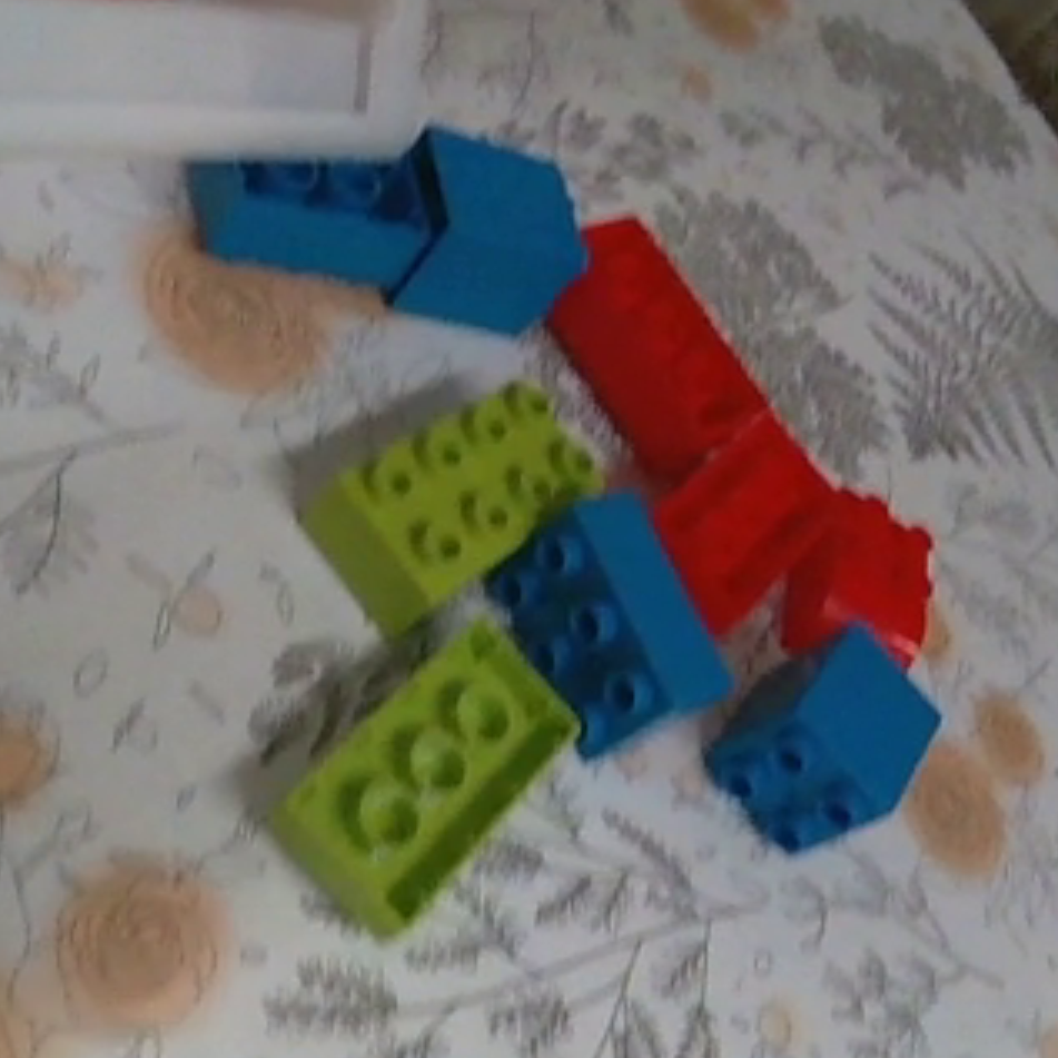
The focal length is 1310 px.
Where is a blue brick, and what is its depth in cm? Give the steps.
Pixel: (508, 251)
Opposite edges: (476, 324), (514, 151)
Apparent size = sqrt((514 - 476)**2 + (324 - 151)**2) = 177 px
Physical size ~ 4.1 cm
Distance from the camera = focal length * physical size / apparent size = 1310 * 4.1 / 177 = 30.3 cm
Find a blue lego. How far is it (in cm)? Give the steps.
Pixel: (592, 595)
Opposite edges: (551, 521), (656, 722)
Apparent size = sqrt((656 - 551)**2 + (722 - 521)**2) = 227 px
Physical size ~ 4.6 cm
Distance from the camera = focal length * physical size / apparent size = 1310 * 4.6 / 227 = 26.5 cm
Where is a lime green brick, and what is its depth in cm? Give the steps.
Pixel: (428, 772)
Opposite edges: (371, 718), (486, 833)
Apparent size = sqrt((486 - 371)**2 + (833 - 718)**2) = 163 px
Physical size ~ 3.1 cm
Distance from the camera = focal length * physical size / apparent size = 1310 * 3.1 / 163 = 24.9 cm
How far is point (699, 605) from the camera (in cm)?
29.6
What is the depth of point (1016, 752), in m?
0.37
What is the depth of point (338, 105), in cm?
28.1
